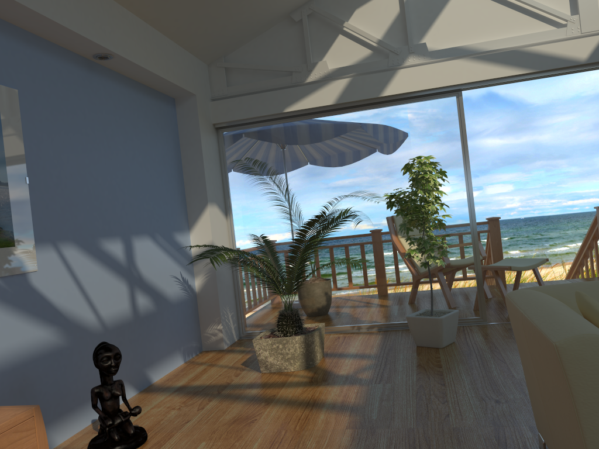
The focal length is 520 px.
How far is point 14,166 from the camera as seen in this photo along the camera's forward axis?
2.59 m

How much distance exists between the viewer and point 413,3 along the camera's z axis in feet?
14.5

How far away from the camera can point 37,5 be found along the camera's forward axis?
8.53 feet

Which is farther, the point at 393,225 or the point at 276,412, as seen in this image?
the point at 393,225

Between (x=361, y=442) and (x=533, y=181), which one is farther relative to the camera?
(x=533, y=181)

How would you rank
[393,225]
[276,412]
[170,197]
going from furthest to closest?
1. [393,225]
2. [170,197]
3. [276,412]

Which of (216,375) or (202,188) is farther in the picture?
(202,188)

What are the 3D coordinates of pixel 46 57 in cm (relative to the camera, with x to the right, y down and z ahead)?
(-143, -94, 292)

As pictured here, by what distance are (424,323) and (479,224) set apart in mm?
2844

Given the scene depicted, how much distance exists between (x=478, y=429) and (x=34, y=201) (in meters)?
2.45

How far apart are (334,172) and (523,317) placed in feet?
9.99

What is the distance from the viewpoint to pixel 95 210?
3216 mm

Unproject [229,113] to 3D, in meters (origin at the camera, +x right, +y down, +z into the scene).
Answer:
(-0.64, -1.00, 4.70)

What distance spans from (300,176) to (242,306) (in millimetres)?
1321

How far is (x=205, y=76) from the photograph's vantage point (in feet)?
15.4

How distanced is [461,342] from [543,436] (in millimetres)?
1912

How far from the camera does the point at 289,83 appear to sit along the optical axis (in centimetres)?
462

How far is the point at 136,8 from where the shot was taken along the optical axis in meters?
3.49

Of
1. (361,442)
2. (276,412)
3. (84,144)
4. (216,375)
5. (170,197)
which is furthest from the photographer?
(170,197)

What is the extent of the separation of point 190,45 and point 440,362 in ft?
10.3

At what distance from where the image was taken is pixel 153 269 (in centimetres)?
383

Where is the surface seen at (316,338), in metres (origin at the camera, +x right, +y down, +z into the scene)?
(0.12, 0.80, 3.64)

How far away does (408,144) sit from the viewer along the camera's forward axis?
4476 millimetres
